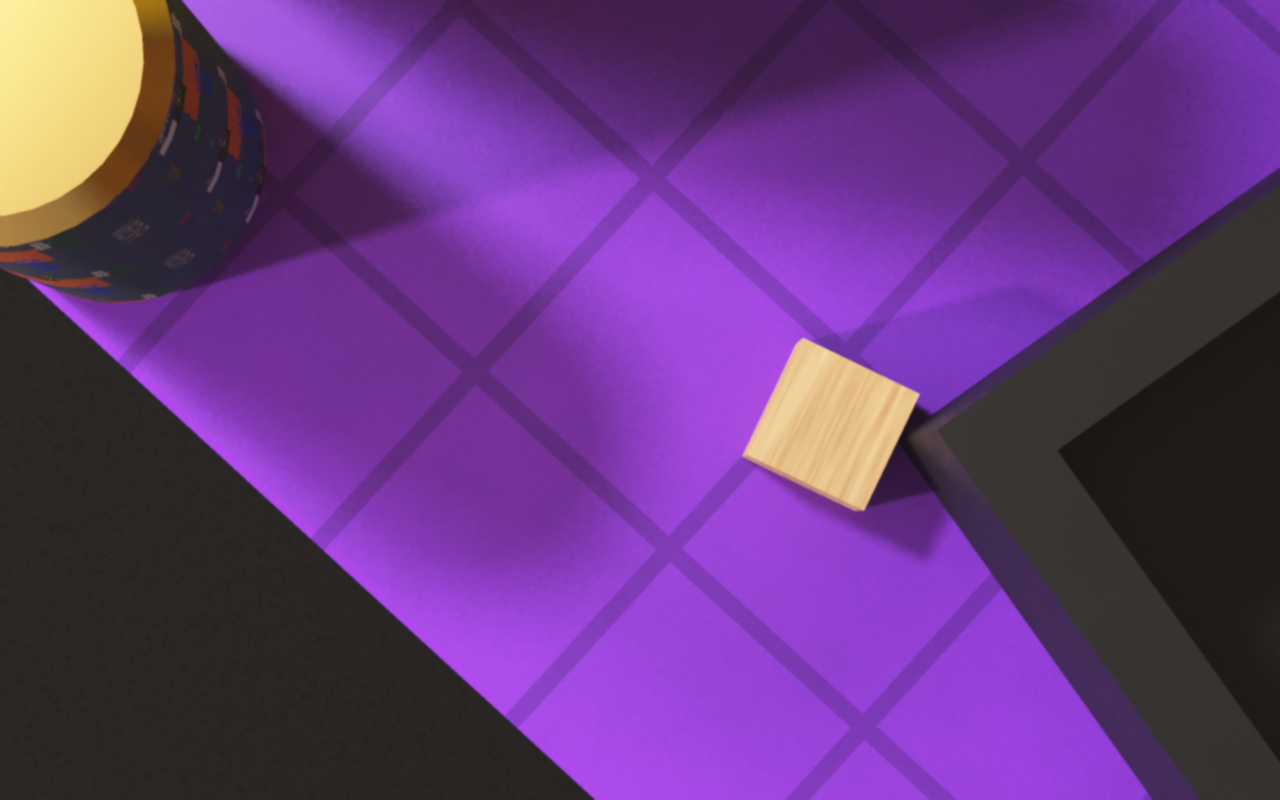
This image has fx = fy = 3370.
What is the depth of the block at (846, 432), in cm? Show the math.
Actual size: about 2.3 cm
Edges: (771, 396), (890, 454)
Size in the image = sqrt((890 - 771)^2 + (454 - 396)^2) = 132 px
Depth = focal length * actual size / size in the image = 3370 * 2.3 / 132 = 58.7 cm
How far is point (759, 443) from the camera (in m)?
0.58
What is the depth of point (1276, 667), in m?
0.60
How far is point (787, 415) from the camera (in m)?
0.58
